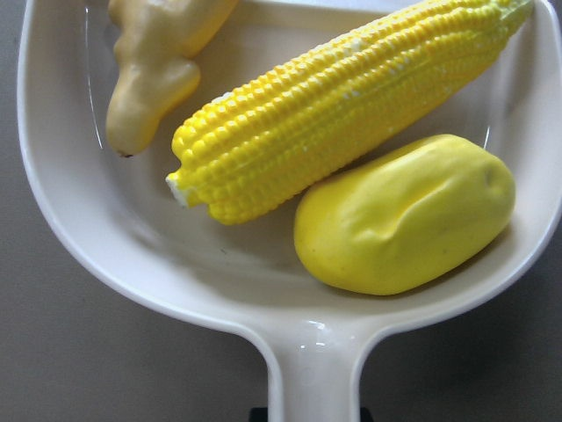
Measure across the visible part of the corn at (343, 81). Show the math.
Actual span ≈ 4.6 cm
Edges: (322, 45), (380, 143)
Span in the image = sqrt((380 - 322)^2 + (143 - 45)^2) = 114 px
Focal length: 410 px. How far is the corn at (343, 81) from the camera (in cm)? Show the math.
Depth = focal length * actual span / span in the image = 410 * 4.6 / 114 = 16.5 cm
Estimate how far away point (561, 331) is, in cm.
20.9
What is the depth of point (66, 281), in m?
0.203
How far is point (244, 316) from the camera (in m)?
0.157
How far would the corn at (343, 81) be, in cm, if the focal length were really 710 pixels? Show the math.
Depth = focal length * actual span / span in the image = 710 * 4.6 / 114 = 28.6 cm
